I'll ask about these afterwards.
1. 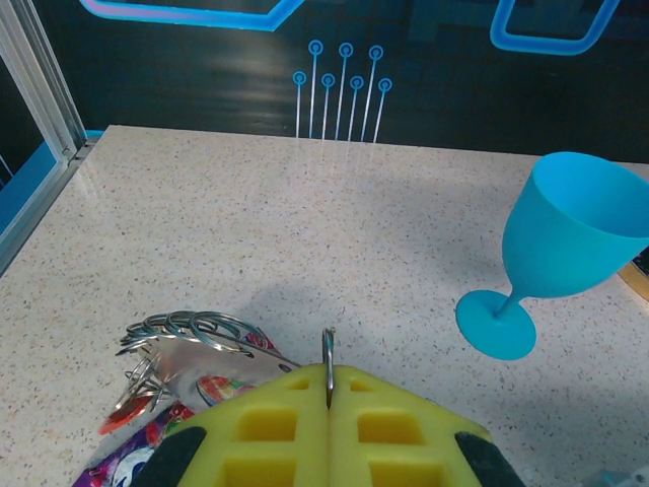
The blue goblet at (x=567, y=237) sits twenty-four centimetres from the camera.
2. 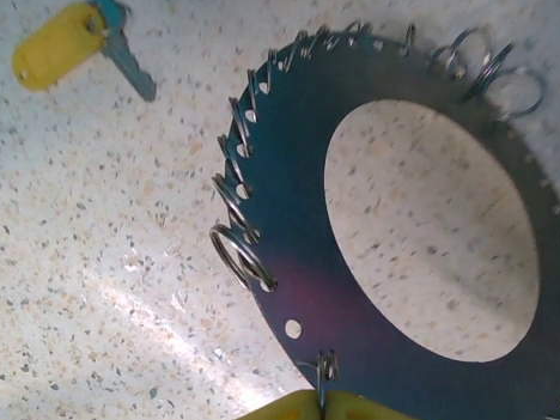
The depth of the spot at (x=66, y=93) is twenty-two centimetres.
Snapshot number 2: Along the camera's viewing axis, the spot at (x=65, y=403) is twenty-two centimetres out.
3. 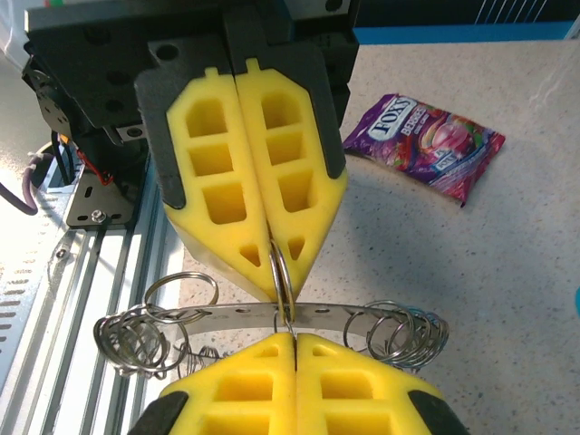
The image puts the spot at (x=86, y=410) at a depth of twenty-eight centimetres.
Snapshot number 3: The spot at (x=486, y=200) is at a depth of forty centimetres.
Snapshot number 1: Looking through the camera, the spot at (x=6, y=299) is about thirty-five centimetres away.
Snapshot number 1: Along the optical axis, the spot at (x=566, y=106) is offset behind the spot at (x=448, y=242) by eight centimetres.
